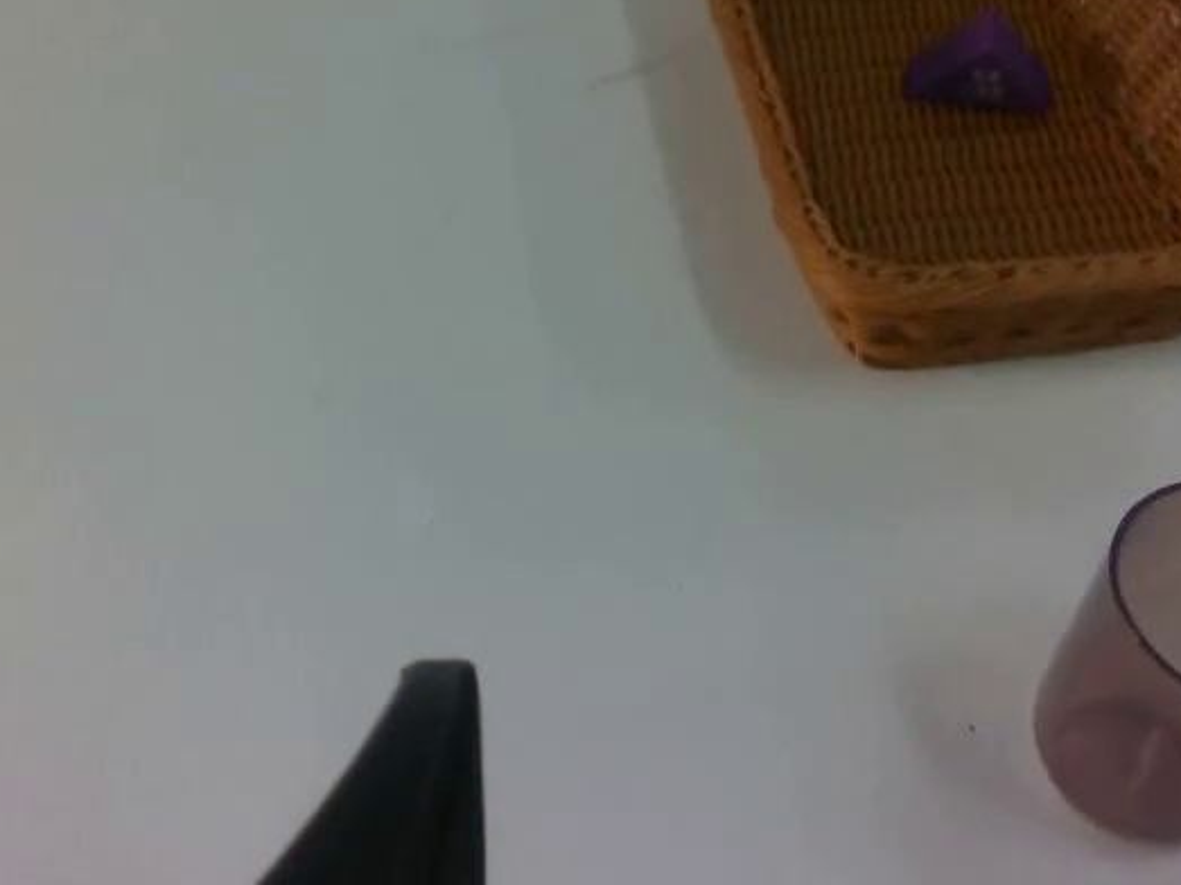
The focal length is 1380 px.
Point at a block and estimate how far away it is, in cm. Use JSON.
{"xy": [978, 66], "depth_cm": 58.8}
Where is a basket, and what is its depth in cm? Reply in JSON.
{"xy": [1003, 285], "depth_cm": 46.2}
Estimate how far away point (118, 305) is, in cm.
55.0
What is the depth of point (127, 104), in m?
0.633
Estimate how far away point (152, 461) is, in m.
0.499
